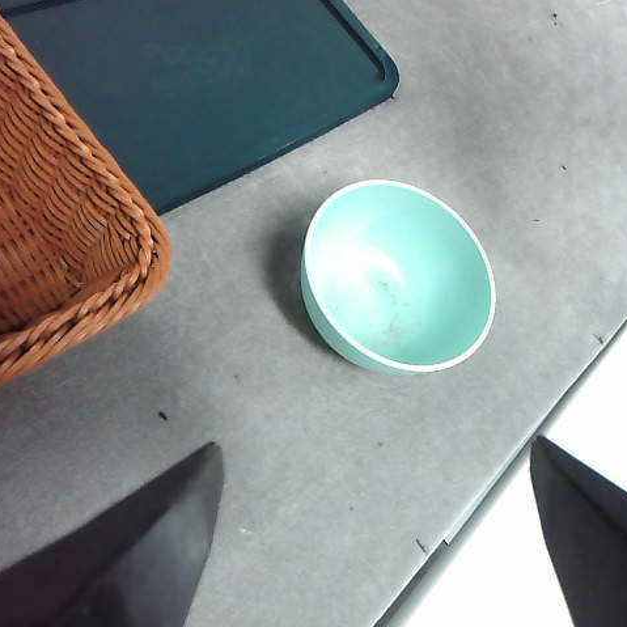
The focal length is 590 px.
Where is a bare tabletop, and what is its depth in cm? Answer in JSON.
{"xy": [579, 183], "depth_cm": 52.2}
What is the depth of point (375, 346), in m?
0.375
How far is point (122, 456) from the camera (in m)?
0.293
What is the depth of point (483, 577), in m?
0.343
